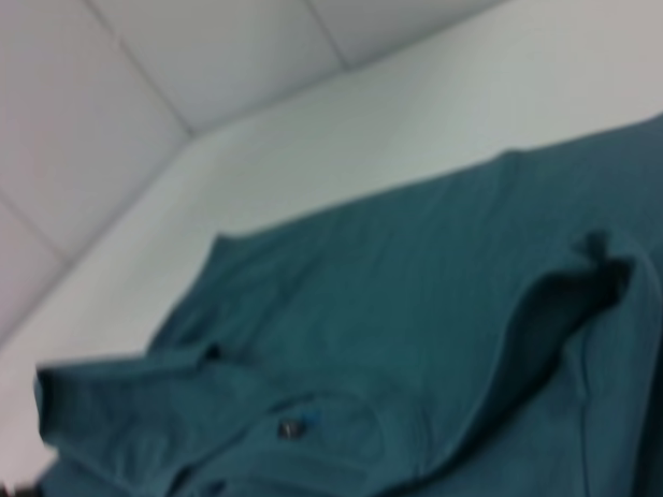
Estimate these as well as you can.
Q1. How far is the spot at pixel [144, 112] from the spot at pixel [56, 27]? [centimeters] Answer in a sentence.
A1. The estimated distance from the spot at pixel [56, 27] to the spot at pixel [144, 112] is 20.8 centimeters.

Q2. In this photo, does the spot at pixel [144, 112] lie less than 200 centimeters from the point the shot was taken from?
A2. yes

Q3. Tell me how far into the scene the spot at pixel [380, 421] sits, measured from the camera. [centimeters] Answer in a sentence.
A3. The spot at pixel [380, 421] has a depth from the camera of 41.2 centimeters.

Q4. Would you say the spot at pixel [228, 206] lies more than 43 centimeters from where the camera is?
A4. yes

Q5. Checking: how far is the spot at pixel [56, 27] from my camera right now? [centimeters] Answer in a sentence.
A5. Seen from the camera, the spot at pixel [56, 27] lies at a depth of 116.4 centimeters.

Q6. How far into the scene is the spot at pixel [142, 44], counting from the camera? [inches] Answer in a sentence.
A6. The range from the camera to the spot at pixel [142, 44] is 49.0 inches.

